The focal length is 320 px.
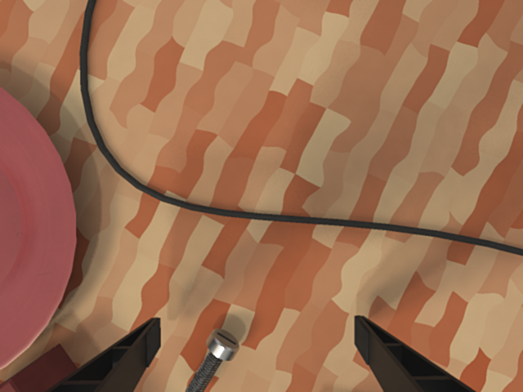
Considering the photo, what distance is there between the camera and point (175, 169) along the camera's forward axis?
0.507 ft

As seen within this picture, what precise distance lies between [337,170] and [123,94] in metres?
0.111

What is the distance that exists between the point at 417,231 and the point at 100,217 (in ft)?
0.505

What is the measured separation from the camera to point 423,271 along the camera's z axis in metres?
0.154

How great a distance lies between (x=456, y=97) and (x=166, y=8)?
0.147 m

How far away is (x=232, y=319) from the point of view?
0.511 feet

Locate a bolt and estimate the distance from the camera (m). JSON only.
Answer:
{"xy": [219, 352], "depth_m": 0.141}

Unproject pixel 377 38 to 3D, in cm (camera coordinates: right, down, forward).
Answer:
(5.6, -7.6, 15.3)

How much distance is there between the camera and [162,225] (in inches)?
6.11

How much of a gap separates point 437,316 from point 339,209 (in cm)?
7.1

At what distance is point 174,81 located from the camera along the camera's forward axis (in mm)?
154

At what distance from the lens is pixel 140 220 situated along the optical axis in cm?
15.5

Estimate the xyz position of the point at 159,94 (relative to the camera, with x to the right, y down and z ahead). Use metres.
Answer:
(-0.050, -0.050, 0.154)

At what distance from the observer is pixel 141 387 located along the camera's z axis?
6.17 inches

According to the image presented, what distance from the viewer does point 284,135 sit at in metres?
0.154
